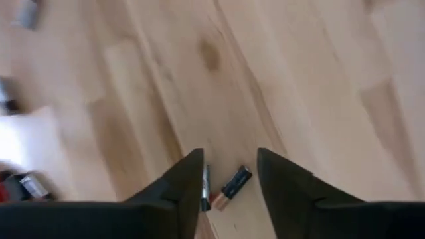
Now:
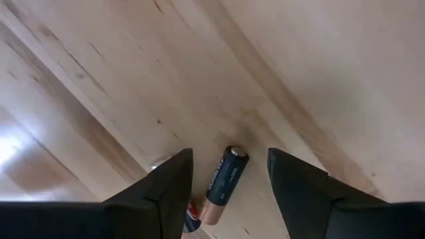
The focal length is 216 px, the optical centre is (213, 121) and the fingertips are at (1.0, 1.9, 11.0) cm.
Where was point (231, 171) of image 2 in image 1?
[241, 177]
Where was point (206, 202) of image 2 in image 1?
[220, 194]
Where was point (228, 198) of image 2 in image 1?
[234, 195]
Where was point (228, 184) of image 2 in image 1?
[237, 185]
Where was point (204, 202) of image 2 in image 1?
[219, 194]
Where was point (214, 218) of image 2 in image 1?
[222, 206]
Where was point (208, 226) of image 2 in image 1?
[216, 211]
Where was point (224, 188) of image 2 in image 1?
[234, 186]
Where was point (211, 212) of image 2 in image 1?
[221, 200]
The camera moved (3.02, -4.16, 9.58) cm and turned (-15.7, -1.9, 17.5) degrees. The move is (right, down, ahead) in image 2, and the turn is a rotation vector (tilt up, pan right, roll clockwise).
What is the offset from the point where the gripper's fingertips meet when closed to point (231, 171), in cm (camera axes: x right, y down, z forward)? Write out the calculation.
Same point in image 1: (241, 177)
Lens distortion: small
With the camera's turn undone = (241, 177) rotated by (15.7, 1.9, -17.5) degrees = (254, 106)
Parallax in y = 106 − 171 = -65 px
Pixels from centre = 106 − 121 = -15 px
Depth = (focal length × move down − pixels from centre × move ahead) ÷ parallax = (216 × (-4.16) − (-15) × 9.58) ÷ (-65) = (-898.56 − (-143.7)) ÷ (-65) = -754.86 ÷ (-65) = 11.6 cm
Right of the camera = (x − centre x) × depth ÷ focal length = (231 − 213) × 11.6 ÷ 216 = 1.0 cm
Down from the camera = (y − centre y) × depth ÷ focal length = (171 − 121) × 11.6 ÷ 216 = 2.7 cm
Offset = (right, down, depth) − fingertips = (1.0, 2.7, 11.6) − (1.0, 1.9, 11.0) = (0.0, 0.8, 0.6) cm
Would the fingertips close on that exact spot? yes
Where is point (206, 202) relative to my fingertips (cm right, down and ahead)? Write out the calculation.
Same point in image 1: (220, 194)
Lens distortion: small
With the camera's turn undone = (220, 194) rotated by (15.7, 1.9, -17.5) degrees = (238, 127)
Parallax in y = 127 − 202 = -75 px
Pixels from centre = 127 − 121 = 6 px
Depth = (focal length × move down − pixels from centre × move ahead) ÷ parallax = (216 × (-4.16) − 6 × 9.58) ÷ (-75) = (-898.56 − 57.48) ÷ (-75) = -956.04 ÷ (-75) = 12.7 cm
Right of the camera = (x − centre x) × depth ÷ focal length = (206 − 213) × 12.7 ÷ 216 = -0.4 cm
Down from the camera = (y − centre y) × depth ÷ focal length = (202 − 121) × 12.7 ÷ 216 = 4.8 cm
Offset = (right, down, depth) − fingertips = (-0.4, 4.8, 12.7) − (1.0, 1.9, 11.0) = (-1.4, 2.9, 1.7) cm
Would the fingertips close on that exact spot? no
